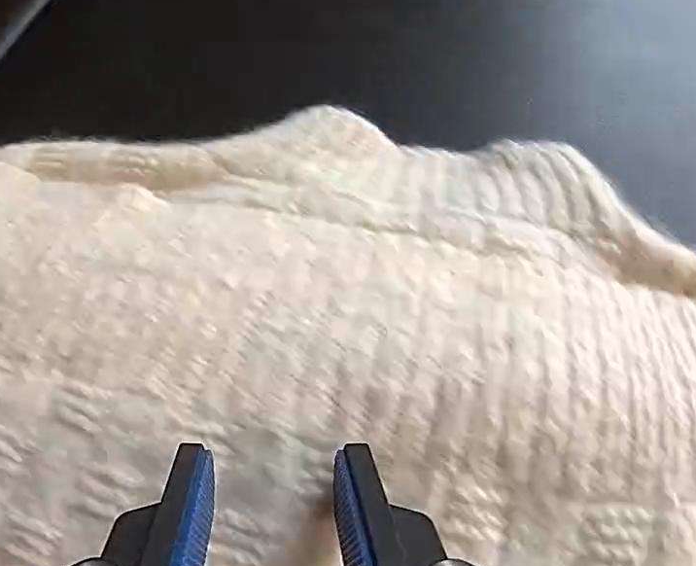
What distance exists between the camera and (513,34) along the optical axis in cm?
30.5

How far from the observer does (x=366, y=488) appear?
110mm

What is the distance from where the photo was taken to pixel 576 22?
306 millimetres

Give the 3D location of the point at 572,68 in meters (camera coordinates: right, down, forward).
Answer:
(0.121, -0.112, 0.288)

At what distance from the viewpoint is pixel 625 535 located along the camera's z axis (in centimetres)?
12.9

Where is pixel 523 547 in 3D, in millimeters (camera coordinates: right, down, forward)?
(44, 63, 130)

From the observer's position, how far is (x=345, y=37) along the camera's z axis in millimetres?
315

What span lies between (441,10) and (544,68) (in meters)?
0.073

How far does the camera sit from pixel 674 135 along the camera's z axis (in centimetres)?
26.1

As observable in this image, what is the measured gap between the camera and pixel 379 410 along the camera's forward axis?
0.498 ft

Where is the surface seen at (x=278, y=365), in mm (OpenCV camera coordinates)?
(-18, 22, 159)

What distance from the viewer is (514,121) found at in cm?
27.2

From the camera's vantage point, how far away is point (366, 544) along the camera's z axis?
95 mm
